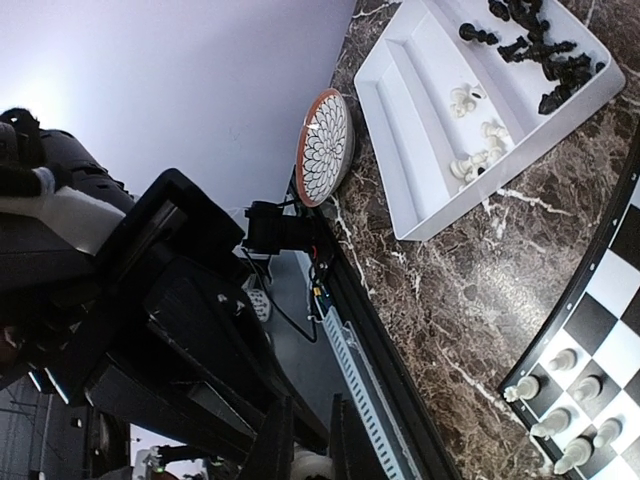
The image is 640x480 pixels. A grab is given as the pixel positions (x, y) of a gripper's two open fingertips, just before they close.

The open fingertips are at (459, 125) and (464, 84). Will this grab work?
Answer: Yes

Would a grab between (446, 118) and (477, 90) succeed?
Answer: No

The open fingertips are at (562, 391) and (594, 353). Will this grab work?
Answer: No

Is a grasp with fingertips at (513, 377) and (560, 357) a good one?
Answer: No

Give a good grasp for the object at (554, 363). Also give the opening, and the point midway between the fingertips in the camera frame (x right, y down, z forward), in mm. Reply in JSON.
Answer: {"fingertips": [[552, 376], [575, 340]], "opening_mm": 31, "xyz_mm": [170, 79, 177]}

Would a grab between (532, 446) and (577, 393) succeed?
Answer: Yes

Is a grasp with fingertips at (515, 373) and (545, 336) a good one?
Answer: No

